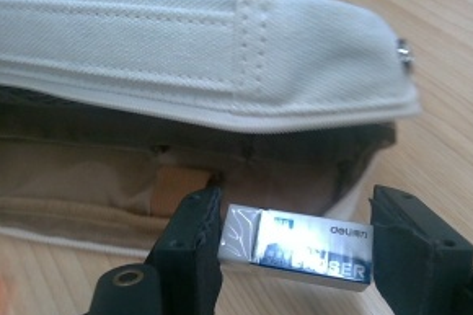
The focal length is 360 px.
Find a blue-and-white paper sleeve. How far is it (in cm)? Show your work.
Location: (296, 244)
Edges: (256, 236), (370, 255)
Size in the image = √((370 - 256)² + (255 - 236)²) = 116 px
Real size ≈ 2.7 cm
Distance = focal length · real size / size in the image = 360 · 2.7 / 116 = 8.4 cm
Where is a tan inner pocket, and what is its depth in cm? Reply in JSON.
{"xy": [59, 172], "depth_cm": 16.9}
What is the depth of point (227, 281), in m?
0.143
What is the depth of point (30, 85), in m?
0.128
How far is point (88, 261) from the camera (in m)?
0.153
